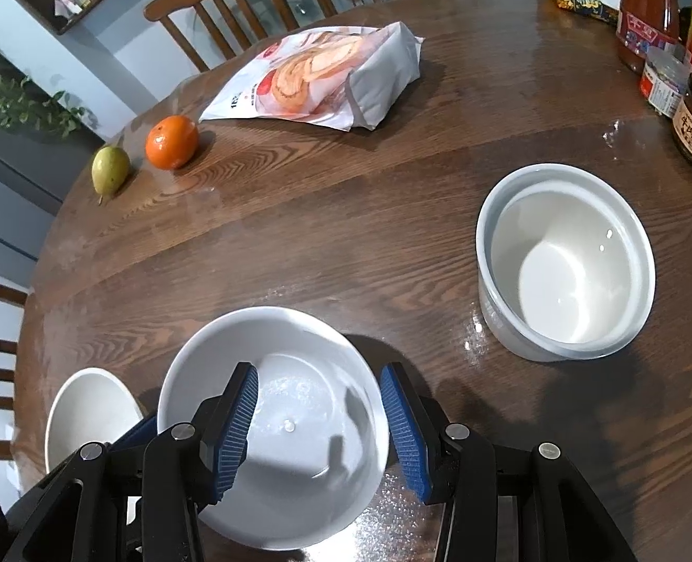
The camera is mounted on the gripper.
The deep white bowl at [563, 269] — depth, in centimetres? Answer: It's 14.6 centimetres away.
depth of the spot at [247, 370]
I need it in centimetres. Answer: It's about 10.4 centimetres away.
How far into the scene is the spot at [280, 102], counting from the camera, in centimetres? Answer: 22.1 centimetres, roughly.
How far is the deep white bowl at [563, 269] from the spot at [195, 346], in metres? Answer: My estimate is 0.193 metres.
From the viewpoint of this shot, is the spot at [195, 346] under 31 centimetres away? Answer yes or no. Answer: Yes.
